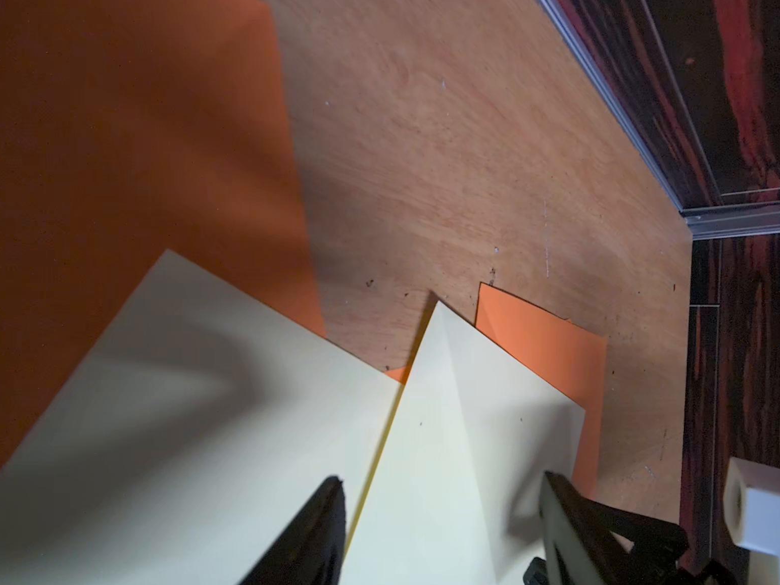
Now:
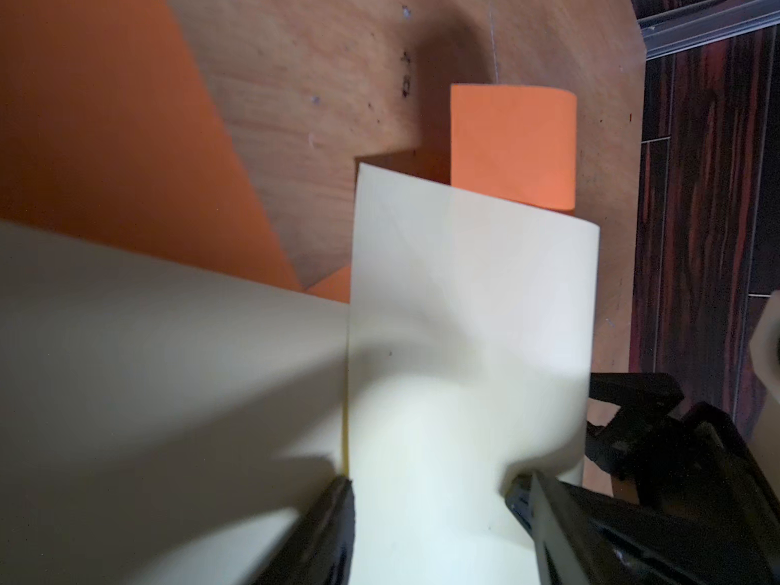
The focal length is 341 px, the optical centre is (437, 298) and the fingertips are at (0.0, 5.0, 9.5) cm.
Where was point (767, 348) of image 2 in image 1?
[731, 503]
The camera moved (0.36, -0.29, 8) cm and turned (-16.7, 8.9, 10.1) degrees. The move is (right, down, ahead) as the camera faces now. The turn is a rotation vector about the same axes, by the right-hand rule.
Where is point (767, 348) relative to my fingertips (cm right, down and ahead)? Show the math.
In image 1: (731, 503)
Lens distortion: small
With the camera's turn undone = (731, 503) rotated by (16.7, -8.9, -10.1) degrees = (645, 333)
Parallax in x = 645 - 767 = -122 px
Pixels from centre = 645 - 437 = 208 px
Depth = (focal length · move right - pixels from centre · move ahead) / parallax = (341 · 0.36 - 208 · 8) / (-122) = (122.76 - 1664) / (-122) = -1541.24 / (-122) = 12.6 cm
Right of the camera = (x - centre x) · depth / focal length = (767 - 437) · 12.6 / 341 = 12.2 cm
Down from the camera = (y - centre y) · depth / focal length = (348 - 298) · 12.6 / 341 = 1.8 cm
From the fingertips = (right, down, depth) - fingertips = (12.2, 1.8, 12.6) - (0.0, 5.0, 9.5) = (12.2, -3.2, 3.1) cm
Would closing now pinch that exact spot? no
